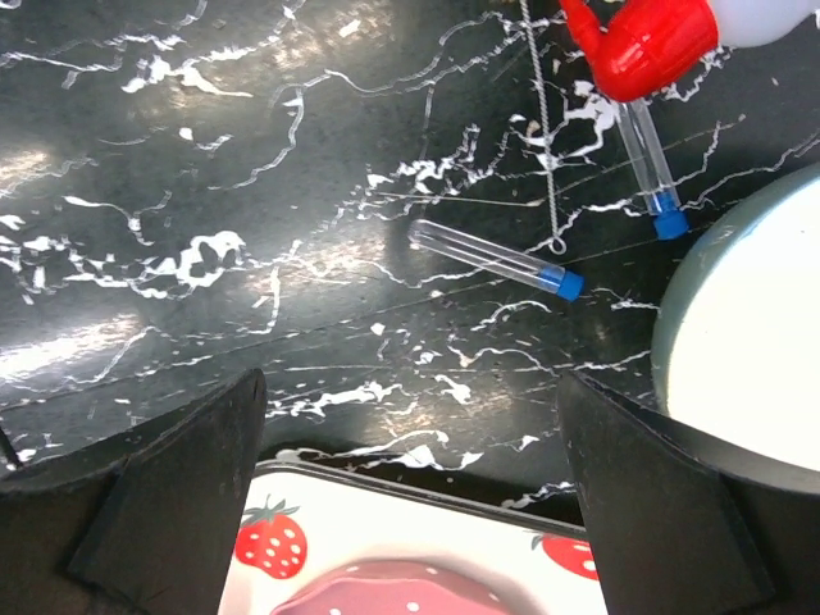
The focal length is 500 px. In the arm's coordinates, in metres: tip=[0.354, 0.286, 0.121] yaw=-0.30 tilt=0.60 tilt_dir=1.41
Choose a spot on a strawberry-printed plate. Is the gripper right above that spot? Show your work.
Strawberry-printed plate: at (331, 543)
Where the gripper would land: (432, 290)
Offset right in the image ≈ -0.061 m
Offset up in the image ≈ -0.161 m
Image right, in the arm's axes = (cos(yaw), sin(yaw)) = (cos(-0.30), sin(-0.30)) = (0.955, -0.296)
Image up, in the arm's axes = (-sin(yaw), cos(yaw)) = (0.296, 0.955)
Move = offset right * image right + offset up * image up = -0.061 * (0.955, -0.296) + (-0.161) * (0.296, 0.955) = (-0.106, -0.136) m
New position = tip + move = (0.354, 0.286) + (-0.106, -0.136) = (0.248, 0.150) m
Length of the move = sqrt((-0.106)^2 + (-0.136)^2) = 0.172 m
Lined up (within 0.02 m)? 0.172 >= 0.02, so no
